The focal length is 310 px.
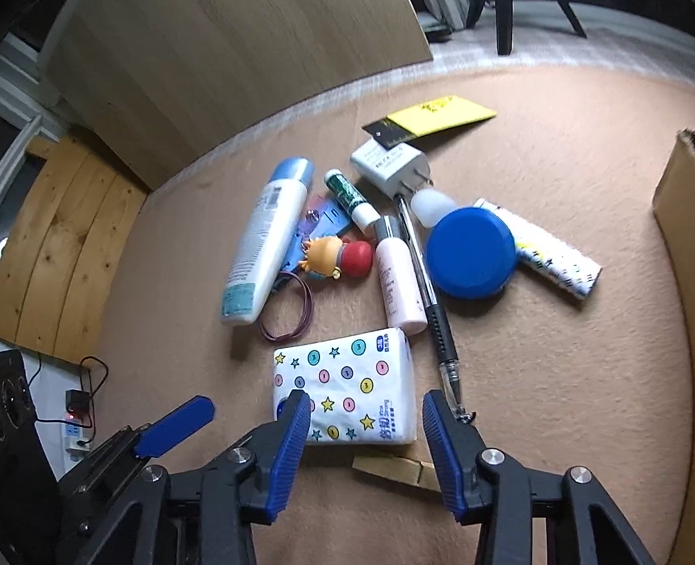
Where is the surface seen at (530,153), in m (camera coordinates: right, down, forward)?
(0.123, -0.093, 0.171)

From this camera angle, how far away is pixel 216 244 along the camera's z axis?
11.60 inches

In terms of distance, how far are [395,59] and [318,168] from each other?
0.177 m

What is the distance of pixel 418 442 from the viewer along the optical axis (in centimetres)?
13.7

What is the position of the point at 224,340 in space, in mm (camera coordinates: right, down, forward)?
(-102, 45, 234)

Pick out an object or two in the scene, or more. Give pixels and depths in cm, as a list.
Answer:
- black pen (436, 321): 15.0 cm
- pink tube (399, 282): 15.8 cm
- white charger plug (389, 165): 19.1 cm
- white lotion bottle (265, 242): 20.5 cm
- tissue pack (347, 388): 13.7 cm
- blue round lid (470, 252): 14.6 cm

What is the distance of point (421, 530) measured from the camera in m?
0.115

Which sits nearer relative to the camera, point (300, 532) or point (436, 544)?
point (436, 544)

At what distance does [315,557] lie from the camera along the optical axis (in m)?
0.130

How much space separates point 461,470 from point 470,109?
9.79 inches

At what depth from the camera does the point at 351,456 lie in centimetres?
15.0

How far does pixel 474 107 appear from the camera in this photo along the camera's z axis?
0.682ft

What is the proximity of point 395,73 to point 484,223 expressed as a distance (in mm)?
258

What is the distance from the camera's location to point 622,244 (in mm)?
121

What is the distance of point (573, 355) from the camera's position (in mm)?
117

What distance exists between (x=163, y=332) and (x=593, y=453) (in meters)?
0.379

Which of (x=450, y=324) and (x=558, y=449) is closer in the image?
(x=558, y=449)

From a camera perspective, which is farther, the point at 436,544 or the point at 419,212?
the point at 419,212
